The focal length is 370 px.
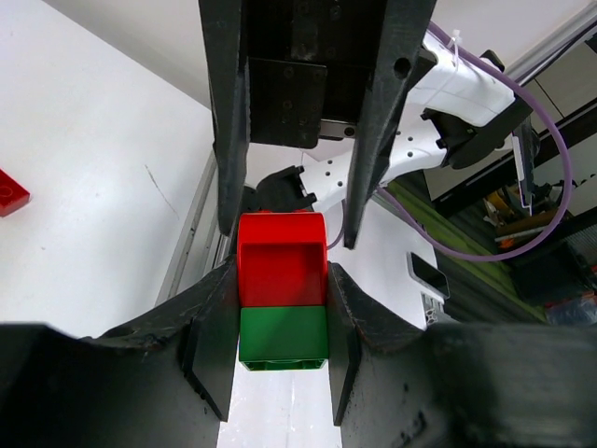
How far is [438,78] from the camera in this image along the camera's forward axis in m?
0.342

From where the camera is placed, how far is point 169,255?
1.634 feet

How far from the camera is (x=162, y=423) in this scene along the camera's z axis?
6.7 centimetres

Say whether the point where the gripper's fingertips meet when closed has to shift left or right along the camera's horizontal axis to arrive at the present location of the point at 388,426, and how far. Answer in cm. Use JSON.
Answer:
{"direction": "right", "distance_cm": 2.1}

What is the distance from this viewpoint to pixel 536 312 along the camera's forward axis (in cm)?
375.3

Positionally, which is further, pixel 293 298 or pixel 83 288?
pixel 83 288

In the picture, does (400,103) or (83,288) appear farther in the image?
(83,288)

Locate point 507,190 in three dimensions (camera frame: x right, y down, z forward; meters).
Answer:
(2.389, -0.417, 4.148)

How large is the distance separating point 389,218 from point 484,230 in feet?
11.739

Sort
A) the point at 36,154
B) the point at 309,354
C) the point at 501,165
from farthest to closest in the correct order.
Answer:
the point at 501,165 → the point at 36,154 → the point at 309,354

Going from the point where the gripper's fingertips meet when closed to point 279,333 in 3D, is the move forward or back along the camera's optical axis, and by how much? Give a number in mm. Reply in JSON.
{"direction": "back", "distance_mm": 21}

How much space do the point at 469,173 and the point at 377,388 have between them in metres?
3.584

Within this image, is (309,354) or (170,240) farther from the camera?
(170,240)

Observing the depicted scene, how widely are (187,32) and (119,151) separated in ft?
0.898

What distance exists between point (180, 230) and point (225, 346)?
44.5 centimetres

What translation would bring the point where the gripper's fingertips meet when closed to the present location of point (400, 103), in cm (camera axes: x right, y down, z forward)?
(5.2, -7.3, 1.6)

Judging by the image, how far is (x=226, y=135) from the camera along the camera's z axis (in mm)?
156

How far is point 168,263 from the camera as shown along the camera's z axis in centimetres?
49.1

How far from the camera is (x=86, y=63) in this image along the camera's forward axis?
22.53 inches

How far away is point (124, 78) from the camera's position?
608 millimetres

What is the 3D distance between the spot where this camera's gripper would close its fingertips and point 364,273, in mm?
624

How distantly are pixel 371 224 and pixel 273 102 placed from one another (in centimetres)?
70.6

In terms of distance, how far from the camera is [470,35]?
0.614m

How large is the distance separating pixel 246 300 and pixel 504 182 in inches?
135.89

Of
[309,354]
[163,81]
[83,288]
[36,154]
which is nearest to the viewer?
[309,354]

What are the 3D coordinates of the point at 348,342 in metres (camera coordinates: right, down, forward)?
(0.011, 0.025, 0.081)

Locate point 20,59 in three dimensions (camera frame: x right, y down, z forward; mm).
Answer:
(-386, -233, 502)
